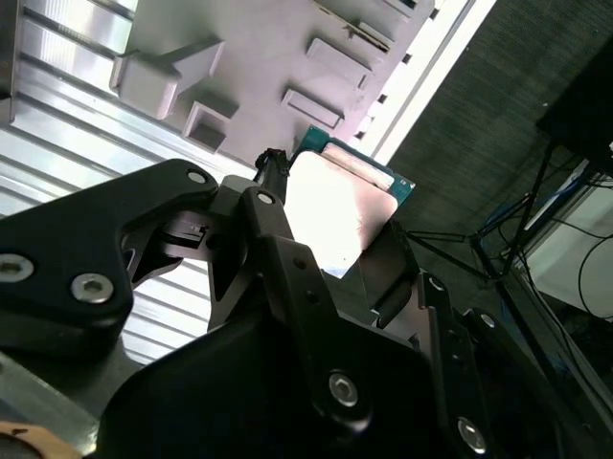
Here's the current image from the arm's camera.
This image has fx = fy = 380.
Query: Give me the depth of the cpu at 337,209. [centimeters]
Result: The camera is 14.6 centimeters from the cpu at 337,209.
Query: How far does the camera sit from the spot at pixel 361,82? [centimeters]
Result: The spot at pixel 361,82 sits about 32.8 centimeters away.
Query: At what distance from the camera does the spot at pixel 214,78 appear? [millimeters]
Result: 345 millimeters, roughly.
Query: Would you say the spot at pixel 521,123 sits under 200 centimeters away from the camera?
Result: Yes
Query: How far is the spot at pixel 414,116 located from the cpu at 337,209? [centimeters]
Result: Roughly 25.4 centimeters.
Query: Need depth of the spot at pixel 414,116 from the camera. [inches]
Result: Its depth is about 14.2 inches.
